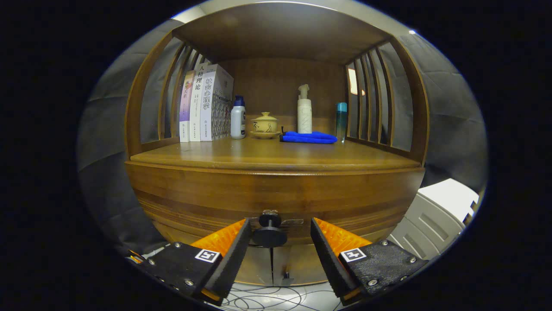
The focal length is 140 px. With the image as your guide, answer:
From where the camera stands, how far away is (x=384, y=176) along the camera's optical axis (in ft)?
0.452

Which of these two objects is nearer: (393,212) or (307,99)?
(393,212)

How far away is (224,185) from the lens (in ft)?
0.442

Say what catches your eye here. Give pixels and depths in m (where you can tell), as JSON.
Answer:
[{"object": "blue cap", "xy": [239, 101], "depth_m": 0.383}, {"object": "dark round drawer knob", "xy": [270, 231]}, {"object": "teal bottle", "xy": [341, 119], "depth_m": 0.443}, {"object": "folded blue cloth", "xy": [308, 137], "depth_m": 0.375}, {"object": "yellow lidded cup", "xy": [265, 125], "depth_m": 0.411}, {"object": "pump bottle", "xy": [304, 110], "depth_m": 0.434}]

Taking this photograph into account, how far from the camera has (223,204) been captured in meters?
0.140

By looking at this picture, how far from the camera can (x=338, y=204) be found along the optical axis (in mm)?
143

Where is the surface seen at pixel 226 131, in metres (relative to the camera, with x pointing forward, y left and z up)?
(0.466, 0.190, 0.122)

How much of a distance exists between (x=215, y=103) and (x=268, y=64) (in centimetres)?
31.1

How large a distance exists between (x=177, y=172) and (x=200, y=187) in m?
0.035

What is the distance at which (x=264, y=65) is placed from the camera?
0.447m

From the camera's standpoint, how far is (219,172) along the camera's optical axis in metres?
0.132

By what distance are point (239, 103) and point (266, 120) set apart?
10.4 cm

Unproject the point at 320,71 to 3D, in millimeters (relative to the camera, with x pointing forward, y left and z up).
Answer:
(467, -174, 440)

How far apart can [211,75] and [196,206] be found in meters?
0.402

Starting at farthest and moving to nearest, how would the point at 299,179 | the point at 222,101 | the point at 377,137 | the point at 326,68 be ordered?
the point at 326,68, the point at 222,101, the point at 377,137, the point at 299,179

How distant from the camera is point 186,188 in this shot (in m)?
0.134

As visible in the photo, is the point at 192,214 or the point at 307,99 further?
the point at 307,99

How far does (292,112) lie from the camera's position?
52.4 centimetres
